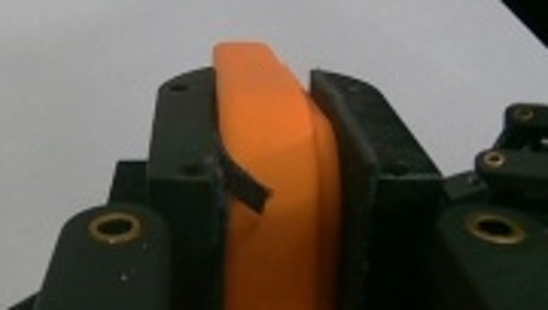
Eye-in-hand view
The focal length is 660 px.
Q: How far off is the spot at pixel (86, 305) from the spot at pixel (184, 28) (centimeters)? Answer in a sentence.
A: From the spot at pixel (184, 28) to the spot at pixel (86, 305) it is 25.2 cm.
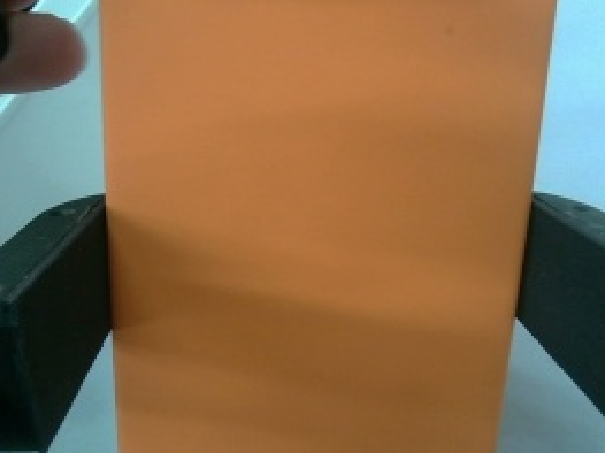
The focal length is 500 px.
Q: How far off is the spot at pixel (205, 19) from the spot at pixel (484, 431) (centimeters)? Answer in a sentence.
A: From the spot at pixel (484, 431) to the spot at pixel (205, 19) it is 8.3 cm.
